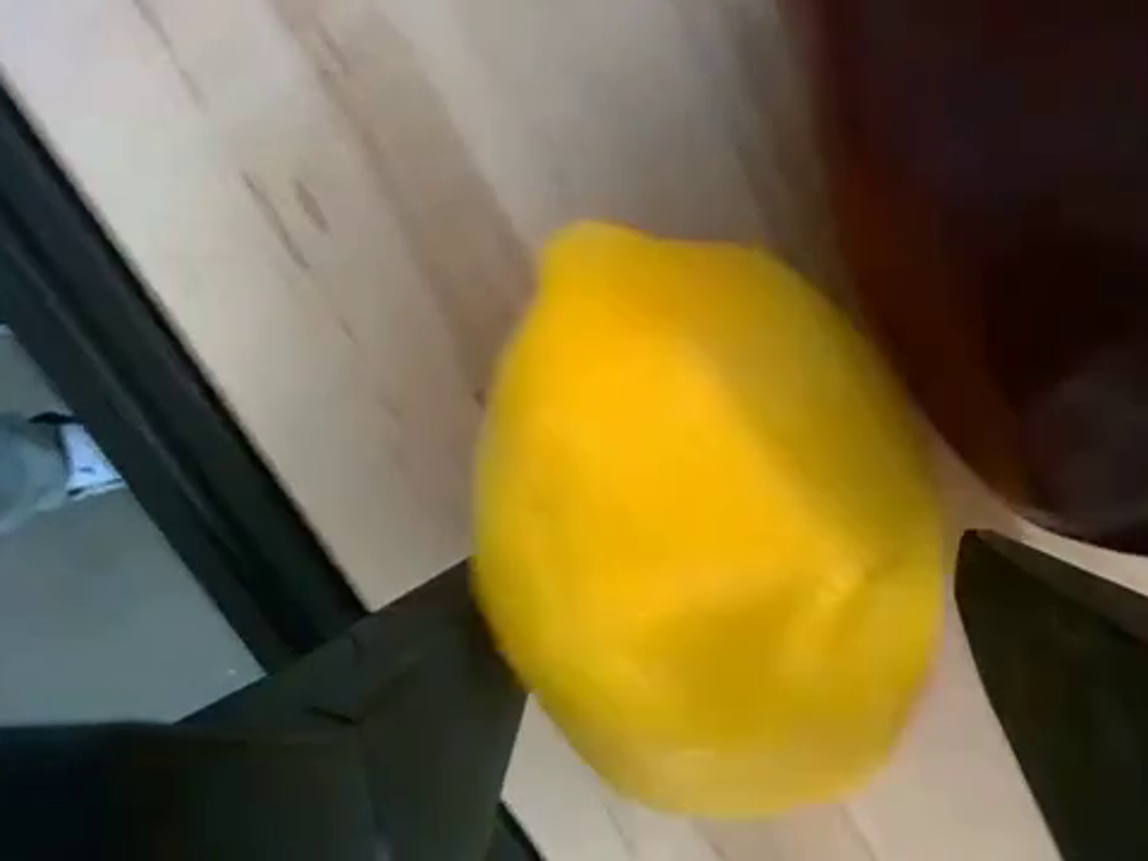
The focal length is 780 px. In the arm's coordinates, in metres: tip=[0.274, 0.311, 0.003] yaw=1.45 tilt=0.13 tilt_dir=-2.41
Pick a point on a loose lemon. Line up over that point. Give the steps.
Loose lemon: at (713, 517)
Going straight down, the gripper lands at: (767, 565)
Gap right in the picture: about -0.005 m
Gap up in the picture: about 0.019 m
Picture right, in the arm's axes = (cos(yaw), sin(yaw)) = (cos(1.45), sin(1.45)) = (0.121, 0.993)
Picture up, in the arm's axes = (-sin(yaw), cos(yaw)) = (-0.993, 0.121)
Move = gap right * picture right + gap up * picture up = -0.005 * (0.121, 0.993) + 0.019 * (-0.993, 0.121) = (-0.019, -0.003) m
Target = tip + move = (0.274, 0.311) + (-0.019, -0.003) = (0.255, 0.308) m
Length of the move = sqrt((-0.019)^2 + (-0.003)^2) = 0.019 m
Lined up to begin with (within 0.02 m)? 0.019 < 0.02, so yes
